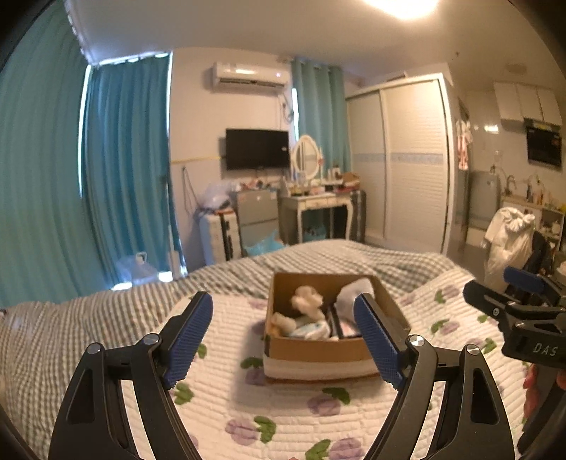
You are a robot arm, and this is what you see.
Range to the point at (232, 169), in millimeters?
2082 millimeters
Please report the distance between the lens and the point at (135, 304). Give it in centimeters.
38.5 centimeters
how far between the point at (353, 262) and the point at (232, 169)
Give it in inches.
69.6 inches
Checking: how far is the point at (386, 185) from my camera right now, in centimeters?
237.9 centimeters
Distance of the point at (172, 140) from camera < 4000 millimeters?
Yes
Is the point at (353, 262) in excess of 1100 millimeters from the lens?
No
